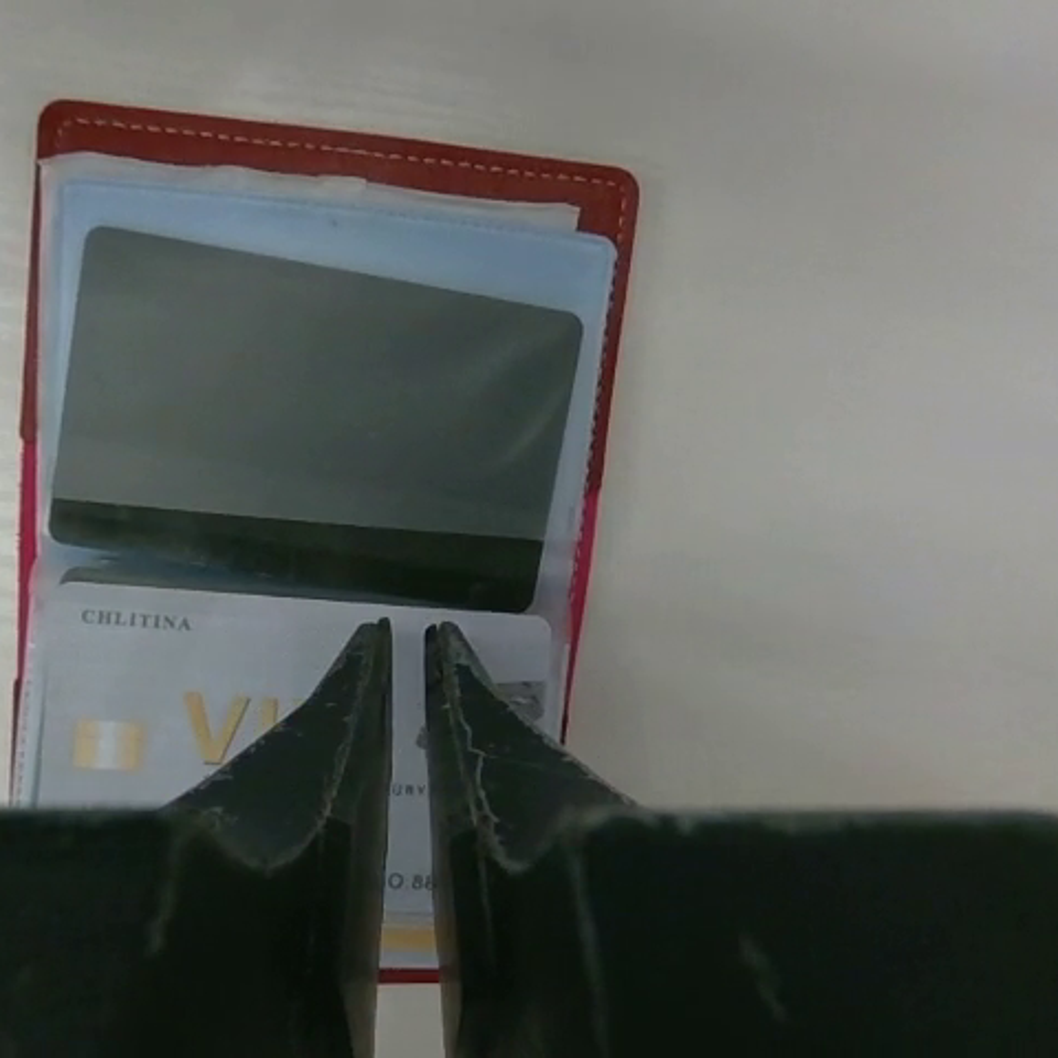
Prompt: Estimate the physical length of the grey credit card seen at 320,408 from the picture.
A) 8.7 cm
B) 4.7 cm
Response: A)

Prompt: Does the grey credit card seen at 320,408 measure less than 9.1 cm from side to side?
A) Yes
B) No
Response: A)

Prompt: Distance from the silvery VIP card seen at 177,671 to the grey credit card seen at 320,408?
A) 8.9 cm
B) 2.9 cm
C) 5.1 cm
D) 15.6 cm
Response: C)

